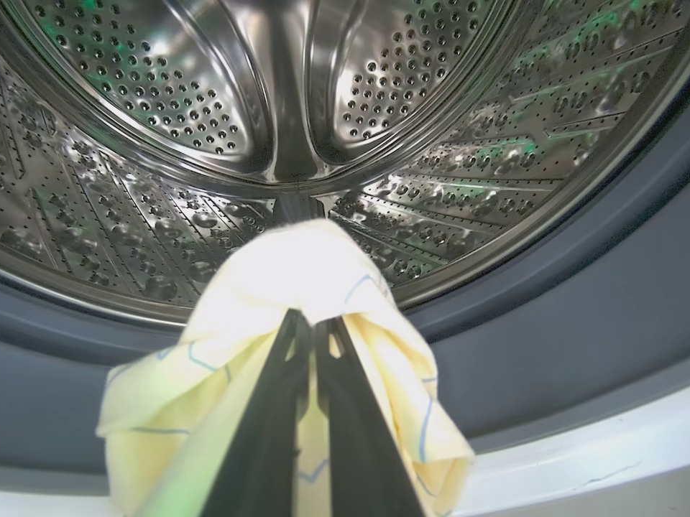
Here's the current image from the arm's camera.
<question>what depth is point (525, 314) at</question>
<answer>About 6.5in</answer>
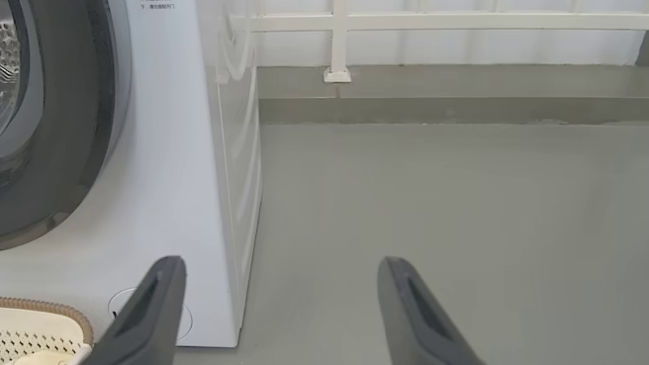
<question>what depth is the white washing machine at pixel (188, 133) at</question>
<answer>About 17.6in</answer>
